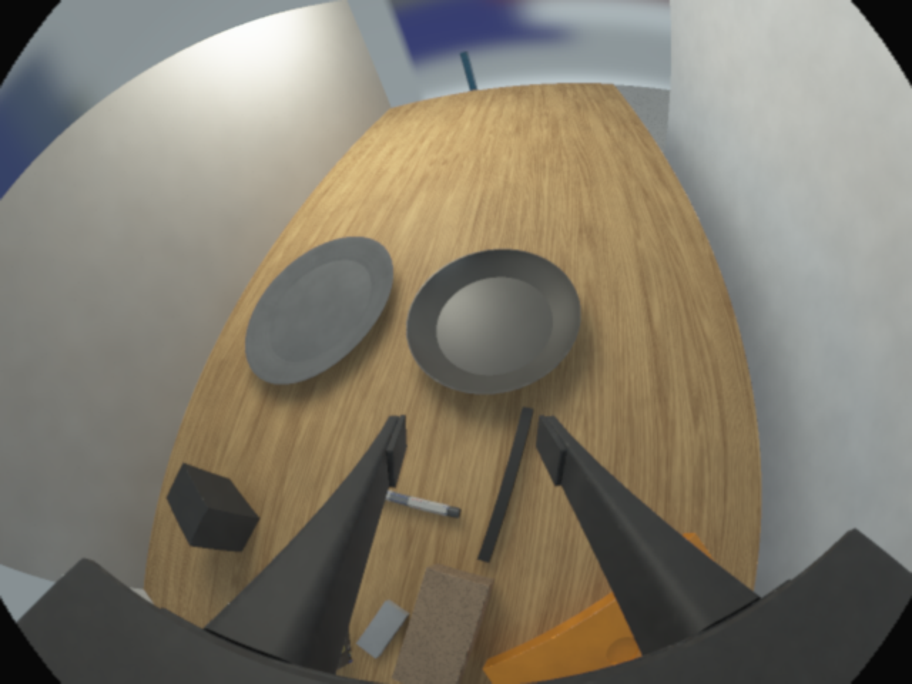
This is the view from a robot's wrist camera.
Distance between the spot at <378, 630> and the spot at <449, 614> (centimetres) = 8.6 cm
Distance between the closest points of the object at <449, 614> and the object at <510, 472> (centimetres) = 1.5 cm
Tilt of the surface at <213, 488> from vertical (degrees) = 0°
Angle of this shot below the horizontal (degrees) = 55°
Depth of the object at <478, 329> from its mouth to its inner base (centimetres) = 2.1 cm
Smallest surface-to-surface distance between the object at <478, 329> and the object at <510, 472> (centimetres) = 1.9 cm
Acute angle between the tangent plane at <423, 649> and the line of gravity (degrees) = 90°
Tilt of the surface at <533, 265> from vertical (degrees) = 52°
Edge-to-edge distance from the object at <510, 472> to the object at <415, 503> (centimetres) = 2.8 cm
